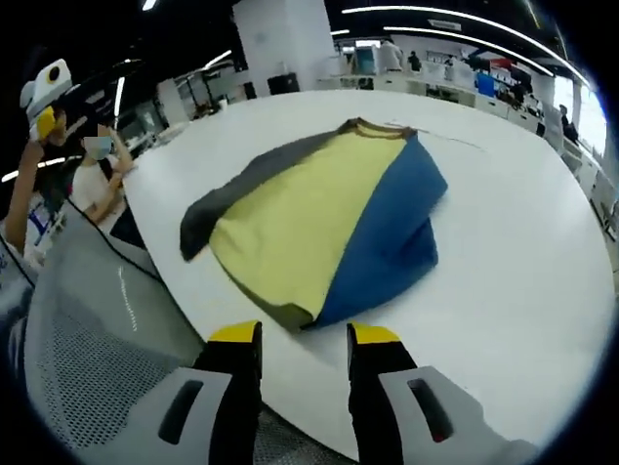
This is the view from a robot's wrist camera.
From the viewpoint of this photo, pixel x=267, y=332 is 161 millimetres away.
The range from the camera to pixel x=156, y=89 is 4139 millimetres.
Of pixel x=196, y=144 and pixel x=296, y=84, the one sitting further away is pixel x=296, y=84.
From where the picture was taken, pixel x=158, y=93 is about 4288 millimetres away.
A string stretched from pixel x=158, y=93 to pixel x=267, y=332 would measure 7998 millimetres.
The camera sees pixel x=268, y=191 at a depth of 297 millimetres.
